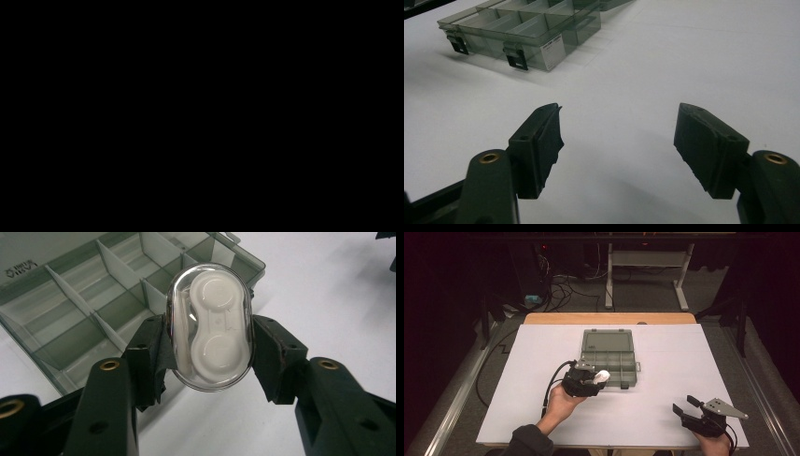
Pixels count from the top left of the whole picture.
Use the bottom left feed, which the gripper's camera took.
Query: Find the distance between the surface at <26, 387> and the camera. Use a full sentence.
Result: The distance between the lens and the surface at <26, 387> is 16.3 centimeters.
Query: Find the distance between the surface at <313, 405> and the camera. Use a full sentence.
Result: The distance between the lens and the surface at <313, 405> is 7.2 centimeters.
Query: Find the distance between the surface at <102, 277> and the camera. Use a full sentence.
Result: The distance between the lens and the surface at <102, 277> is 21.4 centimeters.
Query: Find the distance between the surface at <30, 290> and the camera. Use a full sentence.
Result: The distance between the lens and the surface at <30, 290> is 17.0 centimeters.
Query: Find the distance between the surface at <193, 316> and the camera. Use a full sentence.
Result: The distance between the lens and the surface at <193, 316> is 9.9 centimeters.
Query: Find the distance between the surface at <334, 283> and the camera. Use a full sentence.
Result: The distance between the lens and the surface at <334, 283> is 25.6 centimeters.
